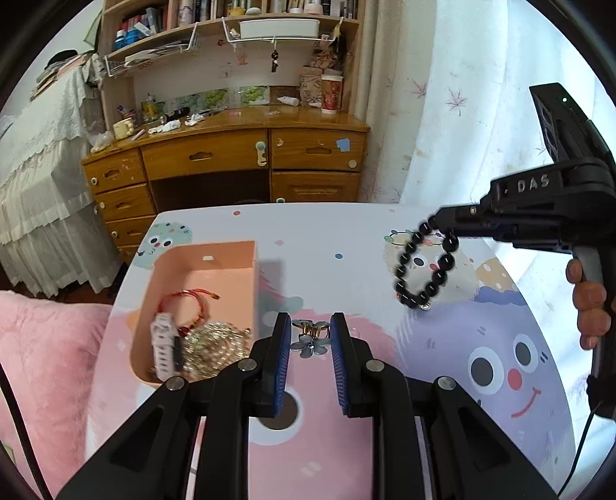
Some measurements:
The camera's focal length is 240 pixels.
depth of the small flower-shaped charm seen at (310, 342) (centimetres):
12.1
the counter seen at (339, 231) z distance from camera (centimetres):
38.3
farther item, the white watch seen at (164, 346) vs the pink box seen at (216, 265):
pink box
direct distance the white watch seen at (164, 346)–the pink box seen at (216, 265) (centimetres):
14.8
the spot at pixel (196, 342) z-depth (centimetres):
22.1
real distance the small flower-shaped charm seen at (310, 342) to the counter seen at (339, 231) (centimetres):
28.2
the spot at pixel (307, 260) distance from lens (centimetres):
33.3
